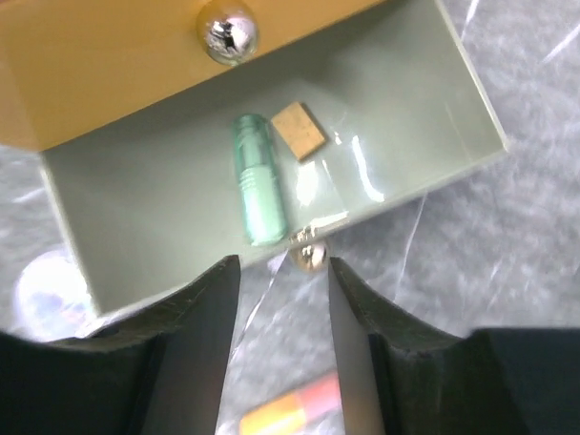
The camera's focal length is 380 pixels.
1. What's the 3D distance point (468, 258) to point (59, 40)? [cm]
26.4 cm
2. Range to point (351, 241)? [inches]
10.6 in
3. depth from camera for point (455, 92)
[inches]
7.6 in
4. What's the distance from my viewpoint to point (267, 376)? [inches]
10.4 in
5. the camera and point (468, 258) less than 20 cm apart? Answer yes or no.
no
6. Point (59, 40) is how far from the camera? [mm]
120 mm
